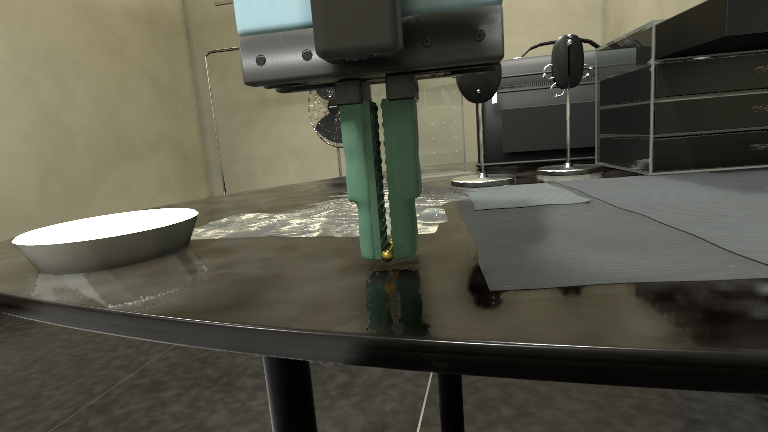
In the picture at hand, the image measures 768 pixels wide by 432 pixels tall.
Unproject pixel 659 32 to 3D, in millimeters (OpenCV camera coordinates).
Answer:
(275, -183, 451)

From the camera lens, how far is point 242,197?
23.17 inches

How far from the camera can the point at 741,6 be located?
1.140ft

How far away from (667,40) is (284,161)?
4.685 m

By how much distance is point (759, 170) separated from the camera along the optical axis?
17.32 inches

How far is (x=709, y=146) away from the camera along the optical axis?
471 millimetres

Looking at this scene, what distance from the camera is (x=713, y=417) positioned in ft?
4.042

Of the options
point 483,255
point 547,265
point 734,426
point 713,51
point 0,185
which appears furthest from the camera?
point 0,185

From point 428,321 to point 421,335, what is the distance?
0.43 inches

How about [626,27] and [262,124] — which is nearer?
[626,27]

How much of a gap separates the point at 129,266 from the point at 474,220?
0.221 m

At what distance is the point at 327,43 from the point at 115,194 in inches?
171.47

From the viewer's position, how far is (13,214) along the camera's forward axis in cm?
304.6

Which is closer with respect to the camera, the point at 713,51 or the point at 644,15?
the point at 713,51

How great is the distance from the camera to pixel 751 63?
45.3 centimetres

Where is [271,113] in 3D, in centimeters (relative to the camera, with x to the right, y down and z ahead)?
(-120.1, -109.4, 483.4)

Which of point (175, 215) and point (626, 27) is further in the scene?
point (626, 27)

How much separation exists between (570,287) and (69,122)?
4202 millimetres

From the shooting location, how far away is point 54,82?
337.1 cm

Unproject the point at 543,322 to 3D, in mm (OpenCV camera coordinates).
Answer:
(52, 35, 147)

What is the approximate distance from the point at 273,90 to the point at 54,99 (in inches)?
77.33

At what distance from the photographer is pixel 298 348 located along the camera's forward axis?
0.518 ft

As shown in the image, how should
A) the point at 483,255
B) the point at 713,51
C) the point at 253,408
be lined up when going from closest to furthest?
the point at 483,255 < the point at 713,51 < the point at 253,408
